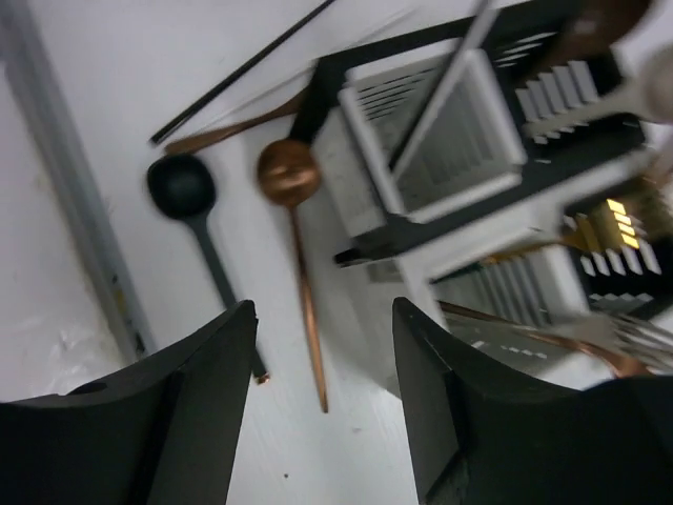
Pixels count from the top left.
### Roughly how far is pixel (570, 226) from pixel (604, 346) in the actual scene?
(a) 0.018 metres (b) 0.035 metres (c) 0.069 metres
(c) 0.069 metres

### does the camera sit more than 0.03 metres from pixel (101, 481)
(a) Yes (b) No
(a) Yes

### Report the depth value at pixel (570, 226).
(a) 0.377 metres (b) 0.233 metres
(b) 0.233 metres

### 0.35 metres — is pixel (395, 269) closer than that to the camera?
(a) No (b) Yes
(b) Yes

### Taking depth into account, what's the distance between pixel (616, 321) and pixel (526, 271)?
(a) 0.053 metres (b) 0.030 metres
(a) 0.053 metres

